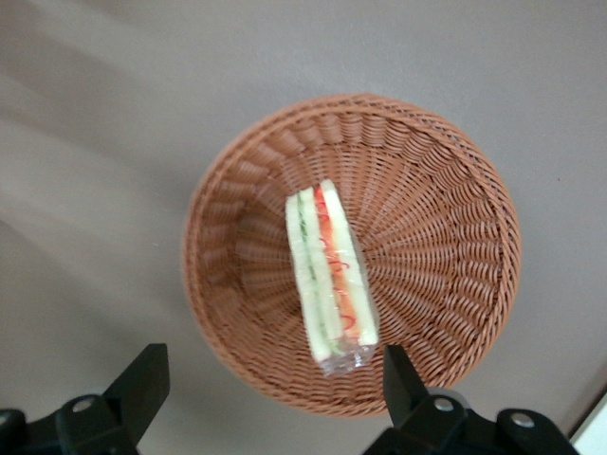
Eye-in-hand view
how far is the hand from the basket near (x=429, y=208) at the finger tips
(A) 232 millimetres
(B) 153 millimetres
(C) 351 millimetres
(A) 232 millimetres

